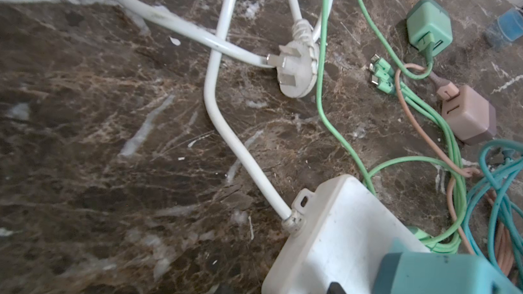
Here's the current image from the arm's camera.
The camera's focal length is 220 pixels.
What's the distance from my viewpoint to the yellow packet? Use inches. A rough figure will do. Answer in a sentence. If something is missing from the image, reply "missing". missing
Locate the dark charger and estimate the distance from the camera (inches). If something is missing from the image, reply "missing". missing
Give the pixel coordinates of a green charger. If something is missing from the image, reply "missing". [429, 26]
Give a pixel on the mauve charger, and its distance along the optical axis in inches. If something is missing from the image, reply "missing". [468, 116], 8 inches
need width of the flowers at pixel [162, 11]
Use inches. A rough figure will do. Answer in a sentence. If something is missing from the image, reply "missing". missing
